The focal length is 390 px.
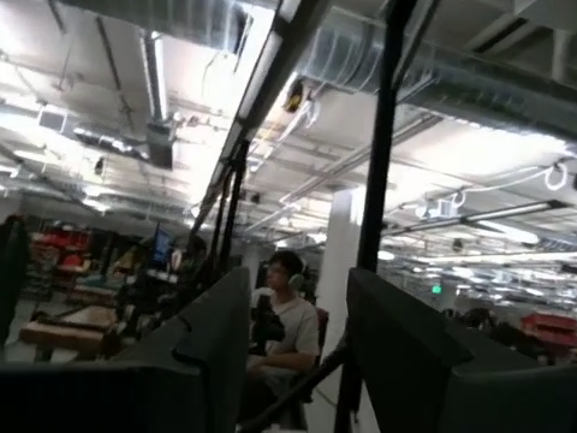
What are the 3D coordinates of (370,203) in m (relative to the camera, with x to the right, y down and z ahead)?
(0.174, -0.027, 0.840)

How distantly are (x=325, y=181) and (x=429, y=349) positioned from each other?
565.0 centimetres

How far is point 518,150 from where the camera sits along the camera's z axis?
153.45 inches

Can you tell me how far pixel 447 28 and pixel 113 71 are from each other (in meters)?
3.176

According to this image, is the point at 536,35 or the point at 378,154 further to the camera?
the point at 536,35

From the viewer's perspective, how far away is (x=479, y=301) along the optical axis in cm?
565.0

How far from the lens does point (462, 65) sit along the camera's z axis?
8.475 feet

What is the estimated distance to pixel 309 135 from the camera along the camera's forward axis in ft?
15.703

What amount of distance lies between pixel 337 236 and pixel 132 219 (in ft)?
9.808

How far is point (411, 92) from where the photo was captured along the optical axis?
8.706 ft

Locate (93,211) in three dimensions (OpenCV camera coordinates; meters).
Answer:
(-2.885, -0.080, 5.604)

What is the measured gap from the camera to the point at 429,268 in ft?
19.172

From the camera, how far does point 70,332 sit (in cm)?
165.9

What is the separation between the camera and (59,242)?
17.773ft

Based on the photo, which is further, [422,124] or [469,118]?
[422,124]

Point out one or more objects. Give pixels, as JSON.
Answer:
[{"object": "seated person", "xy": [287, 331]}]

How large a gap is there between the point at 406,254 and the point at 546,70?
347.6cm

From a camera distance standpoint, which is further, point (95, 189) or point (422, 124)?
point (95, 189)
